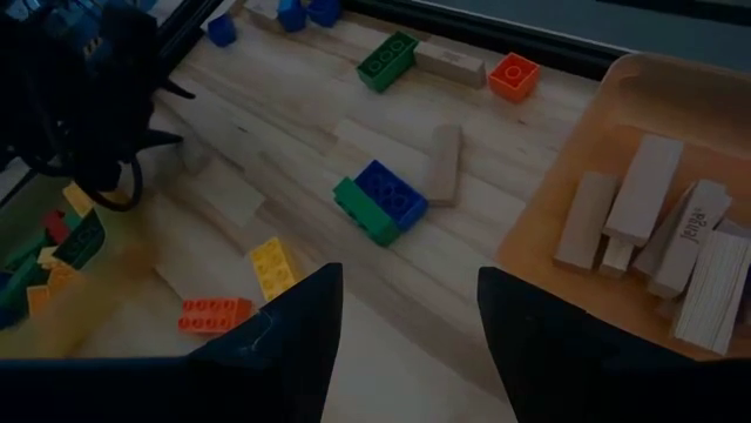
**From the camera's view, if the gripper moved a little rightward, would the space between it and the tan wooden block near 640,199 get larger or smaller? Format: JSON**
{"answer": "smaller"}

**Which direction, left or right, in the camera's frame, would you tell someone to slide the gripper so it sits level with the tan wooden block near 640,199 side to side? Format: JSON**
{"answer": "right"}

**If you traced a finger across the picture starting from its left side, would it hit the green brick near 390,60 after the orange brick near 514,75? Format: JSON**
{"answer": "no"}

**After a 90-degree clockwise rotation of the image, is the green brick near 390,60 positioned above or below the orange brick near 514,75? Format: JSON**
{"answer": "above"}

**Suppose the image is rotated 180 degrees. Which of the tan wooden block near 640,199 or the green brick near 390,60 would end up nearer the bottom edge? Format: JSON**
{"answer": "the green brick"}

